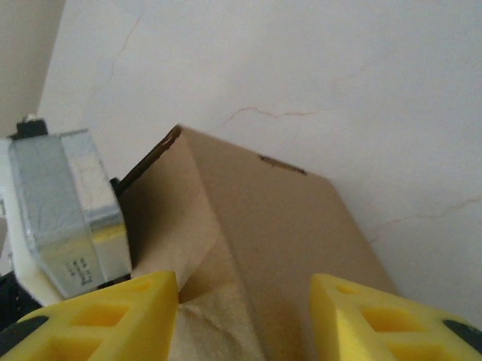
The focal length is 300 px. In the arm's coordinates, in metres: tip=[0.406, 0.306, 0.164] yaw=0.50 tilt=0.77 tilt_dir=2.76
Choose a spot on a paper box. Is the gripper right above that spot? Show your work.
Paper box: pixel (263, 219)
Spot straight below the gripper: (243, 286)
Error right in the picture ≈ -0.004 m
Error up in the picture ≈ 0.020 m
Picture right, in the arm's axes = (cos(yaw), sin(yaw)) = (cos(0.50), sin(0.50)) = (0.878, 0.479)
Picture up, in the arm's axes = (-sin(yaw), cos(yaw)) = (-0.479, 0.878)
Move = error right × picture right + error up × picture up = -0.004 × (0.878, 0.479) + 0.020 × (-0.479, 0.878) = (-0.013, 0.016) m
New position = tip + move = (0.406, 0.306) + (-0.013, 0.016) = (0.393, 0.322) m
Length of the move = √((-0.013)² + 0.016²) = 0.021 m
Lined up (within 0.02 m)? 0.021 ≥ 0.02, so no
